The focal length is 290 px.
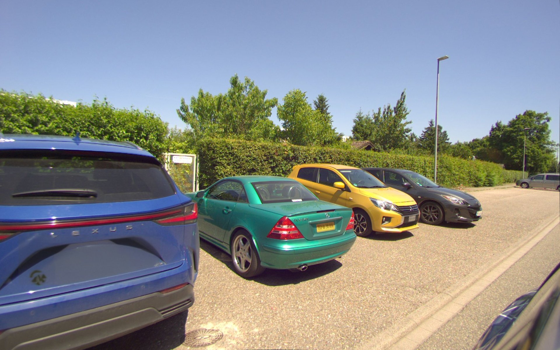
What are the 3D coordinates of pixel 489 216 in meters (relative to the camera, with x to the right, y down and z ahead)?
(7.21, 1.45, 9.78)

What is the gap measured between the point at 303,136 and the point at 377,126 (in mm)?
11975

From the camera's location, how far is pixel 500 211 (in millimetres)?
11157

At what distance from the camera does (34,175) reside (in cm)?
176

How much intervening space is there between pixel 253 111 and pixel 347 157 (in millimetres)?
5537

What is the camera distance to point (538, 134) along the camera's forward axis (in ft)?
200

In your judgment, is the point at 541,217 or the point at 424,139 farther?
the point at 424,139

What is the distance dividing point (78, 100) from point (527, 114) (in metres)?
81.1

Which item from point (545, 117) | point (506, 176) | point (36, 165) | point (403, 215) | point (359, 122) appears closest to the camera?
point (36, 165)

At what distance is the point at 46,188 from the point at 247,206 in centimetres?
238

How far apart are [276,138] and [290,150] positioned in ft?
6.65

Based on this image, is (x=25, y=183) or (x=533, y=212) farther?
(x=533, y=212)

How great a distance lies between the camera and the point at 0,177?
1782 millimetres

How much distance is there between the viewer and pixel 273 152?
10.9 metres

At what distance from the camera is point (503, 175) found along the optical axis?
34701mm

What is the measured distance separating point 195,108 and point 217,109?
2.95 feet

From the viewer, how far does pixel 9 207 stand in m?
1.55

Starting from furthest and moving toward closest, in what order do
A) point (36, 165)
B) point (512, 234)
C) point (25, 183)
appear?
point (512, 234), point (36, 165), point (25, 183)

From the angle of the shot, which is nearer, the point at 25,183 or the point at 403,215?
the point at 25,183

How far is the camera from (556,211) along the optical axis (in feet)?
38.5

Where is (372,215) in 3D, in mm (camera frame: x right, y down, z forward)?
(2040, 887, 6104)

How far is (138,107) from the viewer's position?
23.8 feet

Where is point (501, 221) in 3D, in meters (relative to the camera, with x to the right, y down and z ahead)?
(6.88, 1.47, 8.84)
